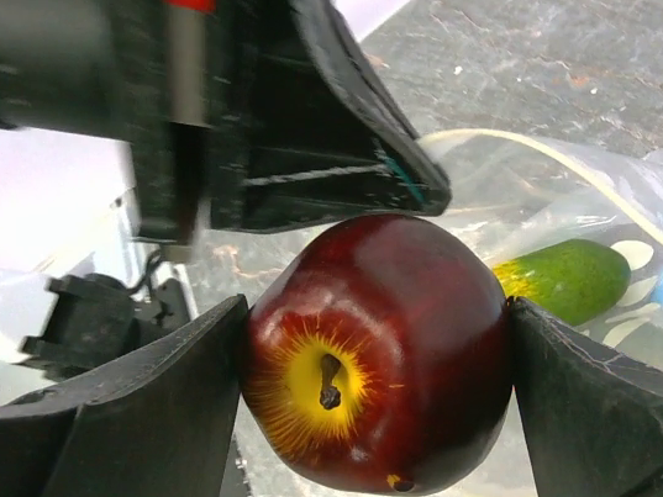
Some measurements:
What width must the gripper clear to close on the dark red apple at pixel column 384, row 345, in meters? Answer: 0.068 meters
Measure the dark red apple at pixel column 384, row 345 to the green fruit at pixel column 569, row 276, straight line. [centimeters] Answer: 21.9 centimeters
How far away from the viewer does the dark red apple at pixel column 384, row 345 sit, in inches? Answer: 4.2 inches
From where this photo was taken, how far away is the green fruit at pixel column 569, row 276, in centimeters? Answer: 29.4 centimeters
